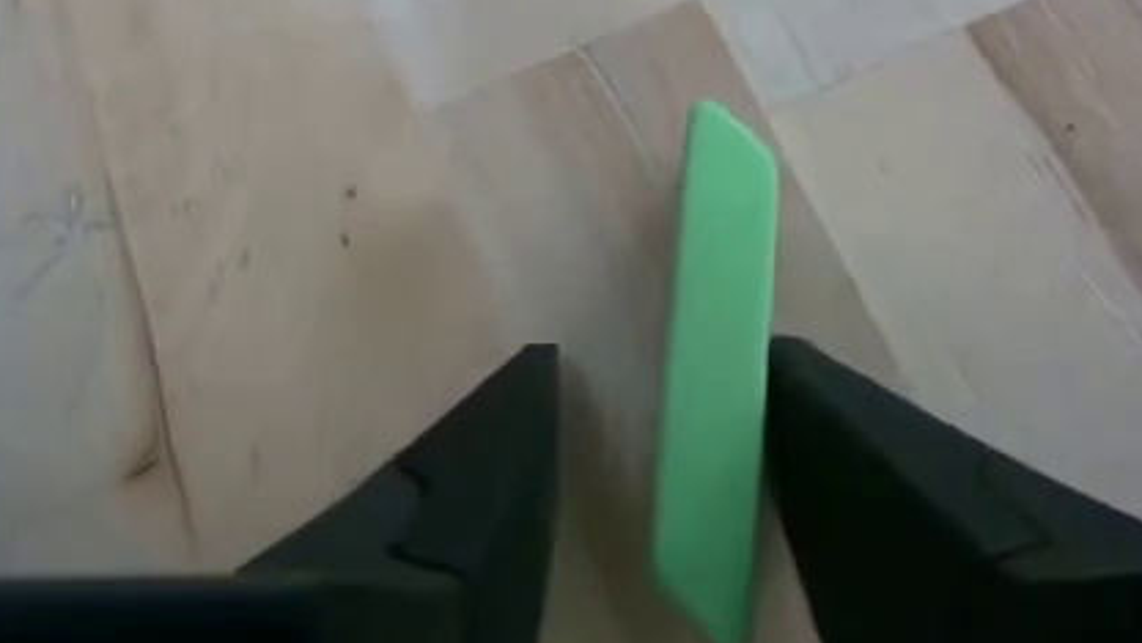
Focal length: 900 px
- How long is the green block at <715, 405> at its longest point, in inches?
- Around 2.3 inches long.
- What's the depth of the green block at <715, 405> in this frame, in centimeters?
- 10.0 centimeters or so.
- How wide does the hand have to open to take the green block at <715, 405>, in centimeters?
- Approximately 1.1 centimeters.
